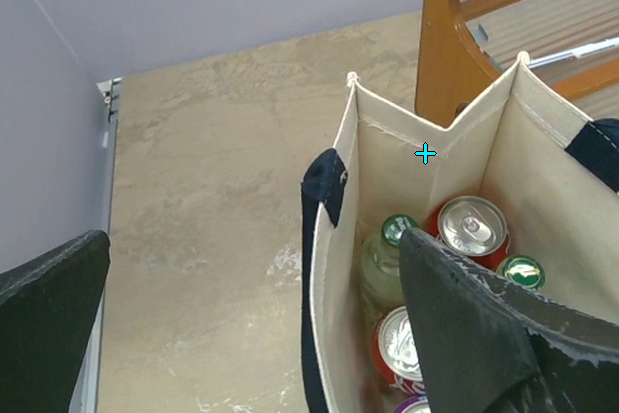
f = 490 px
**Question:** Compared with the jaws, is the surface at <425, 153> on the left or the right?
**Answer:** right

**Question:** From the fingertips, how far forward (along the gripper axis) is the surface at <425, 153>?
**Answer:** 0.136 m

